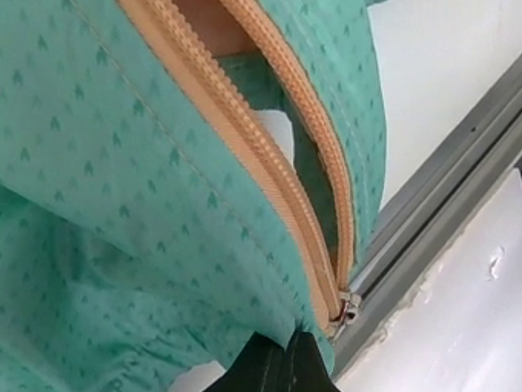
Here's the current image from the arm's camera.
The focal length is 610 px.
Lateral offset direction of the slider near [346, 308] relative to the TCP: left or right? Right.
